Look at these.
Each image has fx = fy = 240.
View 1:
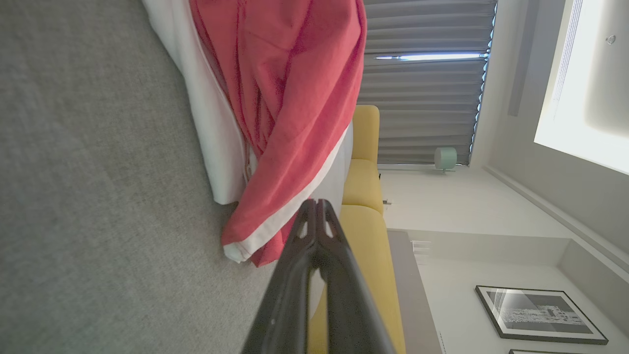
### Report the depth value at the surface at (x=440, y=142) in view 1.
3.41 m

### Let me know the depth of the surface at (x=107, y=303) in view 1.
0.11 m

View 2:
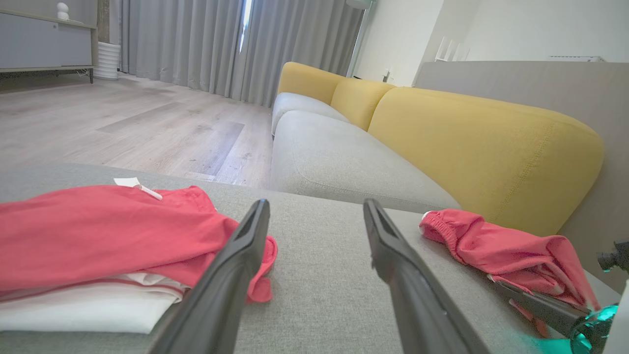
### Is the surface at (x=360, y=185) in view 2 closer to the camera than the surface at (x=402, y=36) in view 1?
yes

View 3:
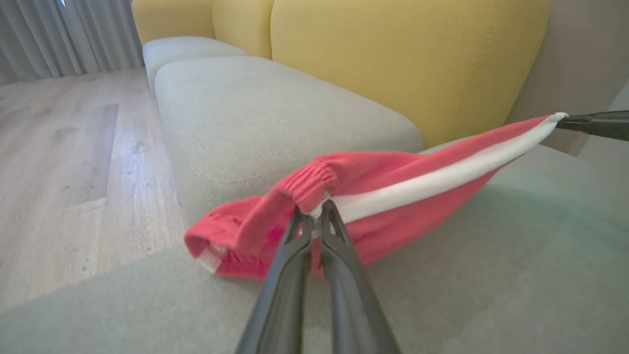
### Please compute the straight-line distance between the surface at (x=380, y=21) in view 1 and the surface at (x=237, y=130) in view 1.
3.62 m

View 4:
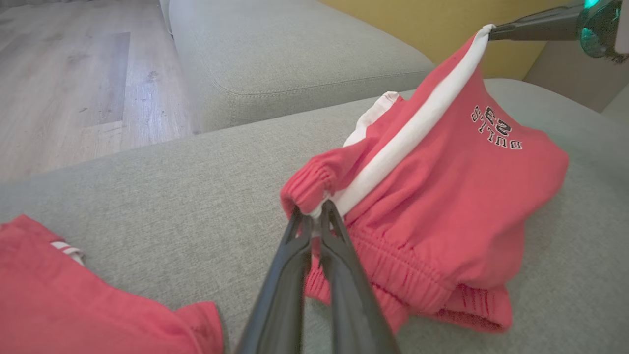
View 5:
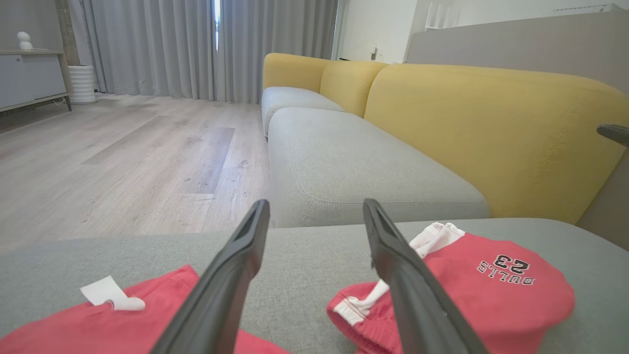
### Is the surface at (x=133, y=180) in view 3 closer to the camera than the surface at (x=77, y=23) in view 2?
yes

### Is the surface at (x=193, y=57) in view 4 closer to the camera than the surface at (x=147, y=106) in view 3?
yes

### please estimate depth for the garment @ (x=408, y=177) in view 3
0.14 m

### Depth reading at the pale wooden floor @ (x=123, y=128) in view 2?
1.39 m

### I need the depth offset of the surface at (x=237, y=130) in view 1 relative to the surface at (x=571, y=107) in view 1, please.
-2.05 m

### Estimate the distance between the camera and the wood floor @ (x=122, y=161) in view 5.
1.29 m

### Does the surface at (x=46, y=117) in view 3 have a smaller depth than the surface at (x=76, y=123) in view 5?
yes

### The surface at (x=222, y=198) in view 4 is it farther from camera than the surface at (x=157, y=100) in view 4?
no

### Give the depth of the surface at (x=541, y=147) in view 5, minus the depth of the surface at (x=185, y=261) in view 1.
0.42 m

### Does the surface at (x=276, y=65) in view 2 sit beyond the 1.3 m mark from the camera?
yes

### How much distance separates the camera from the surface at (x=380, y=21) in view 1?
2.99 m

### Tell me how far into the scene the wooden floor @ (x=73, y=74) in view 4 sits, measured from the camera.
1.09 m

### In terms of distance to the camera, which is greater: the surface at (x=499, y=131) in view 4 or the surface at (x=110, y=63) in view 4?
the surface at (x=110, y=63) in view 4

